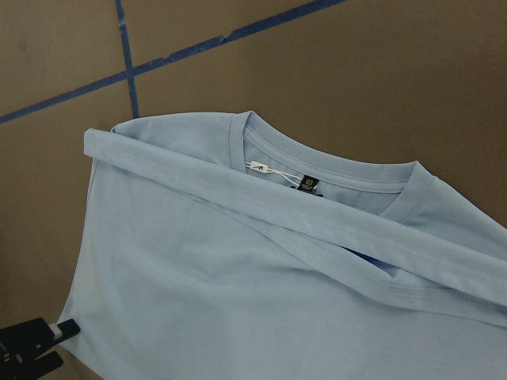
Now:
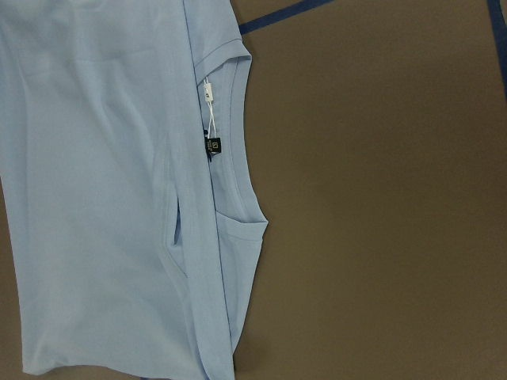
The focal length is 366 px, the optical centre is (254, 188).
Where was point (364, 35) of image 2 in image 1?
[405, 23]
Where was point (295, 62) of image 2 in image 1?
[334, 50]
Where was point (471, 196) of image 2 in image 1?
out of view
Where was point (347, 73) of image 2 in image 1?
[387, 62]
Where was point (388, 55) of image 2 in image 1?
[431, 45]
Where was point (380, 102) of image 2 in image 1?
[421, 92]
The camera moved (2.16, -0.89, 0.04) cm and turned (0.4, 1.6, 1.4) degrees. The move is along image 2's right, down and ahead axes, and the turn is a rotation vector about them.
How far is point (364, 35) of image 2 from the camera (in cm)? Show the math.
Match in image 1: (405, 23)
Lens distortion: small
With the camera's turn undone = (405, 23) rotated by (-0.4, -1.6, -1.4) degrees = (389, 24)
Disparity in x = 389 - 364 = 25 px
Pixels from centre = 389 - 254 = 135 px
Depth = (focal length * move right - pixels from centre * move ahead) / disparity = (366 * 2.16 - 135 * 0.04) / 25 = (790.56 - 5.4) / 25 = 785.16 / 25 = 31.4 cm
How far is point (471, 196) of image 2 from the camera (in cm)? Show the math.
Match in image 1: out of view, so can't triangulate
Depth by eye ≈ 28.3 cm
